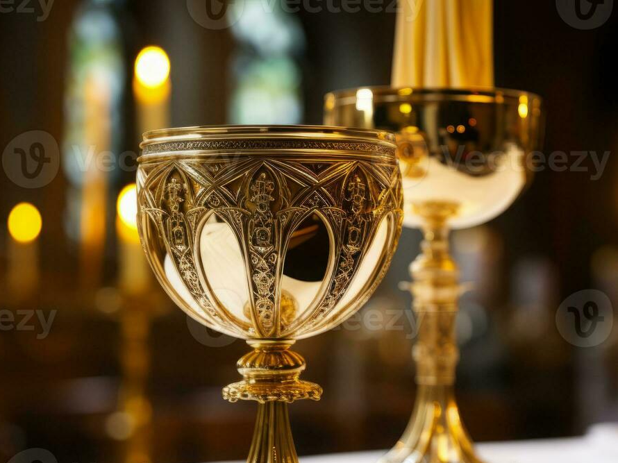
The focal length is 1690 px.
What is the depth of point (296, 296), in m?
0.724
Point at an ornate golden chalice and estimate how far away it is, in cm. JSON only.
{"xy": [269, 306], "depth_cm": 72.4}
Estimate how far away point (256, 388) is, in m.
0.738
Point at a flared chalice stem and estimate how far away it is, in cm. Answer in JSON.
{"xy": [435, 416], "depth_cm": 92.7}
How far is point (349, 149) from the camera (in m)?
0.713
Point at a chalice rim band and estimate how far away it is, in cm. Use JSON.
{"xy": [269, 137], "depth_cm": 69.9}
